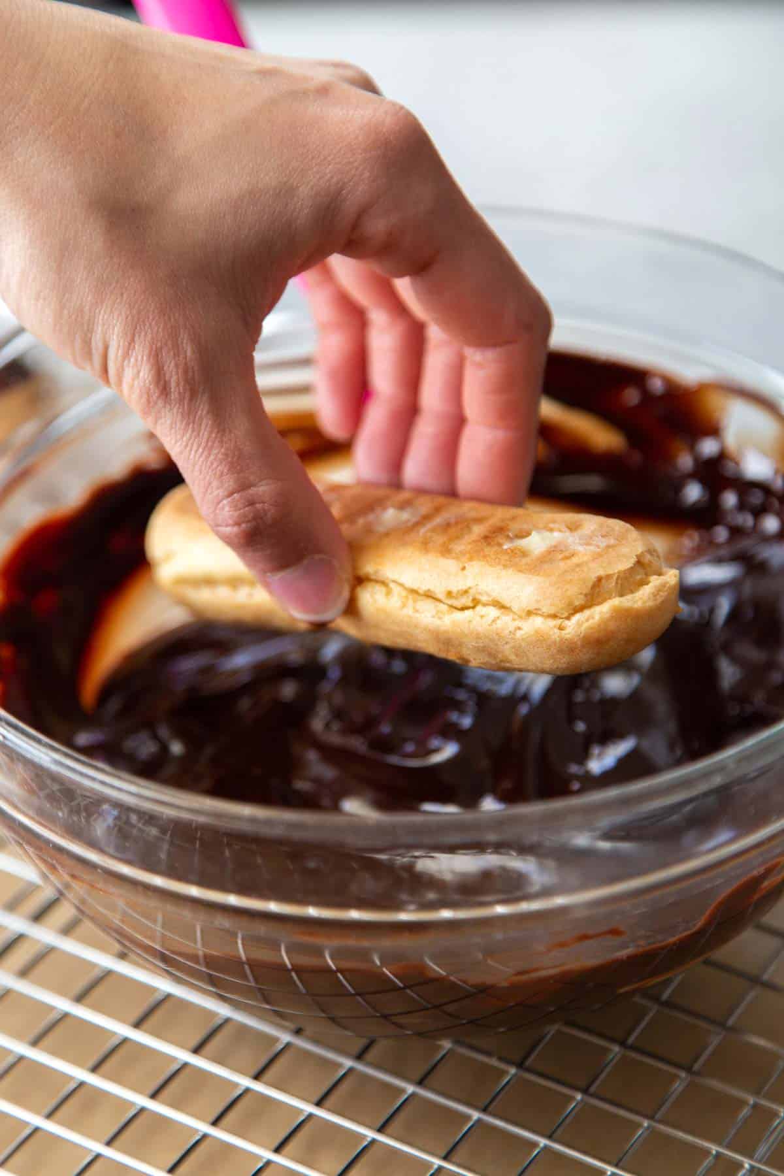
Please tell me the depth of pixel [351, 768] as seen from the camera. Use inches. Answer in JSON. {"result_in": 18.2}
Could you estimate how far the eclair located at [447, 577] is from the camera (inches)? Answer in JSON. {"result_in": 16.0}
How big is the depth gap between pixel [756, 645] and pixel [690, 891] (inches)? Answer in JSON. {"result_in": 3.9}
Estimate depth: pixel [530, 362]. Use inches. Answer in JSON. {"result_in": 18.1}
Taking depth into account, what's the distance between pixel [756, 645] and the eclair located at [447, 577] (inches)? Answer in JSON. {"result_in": 4.4}
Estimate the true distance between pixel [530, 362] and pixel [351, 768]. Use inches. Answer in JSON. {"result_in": 4.2}
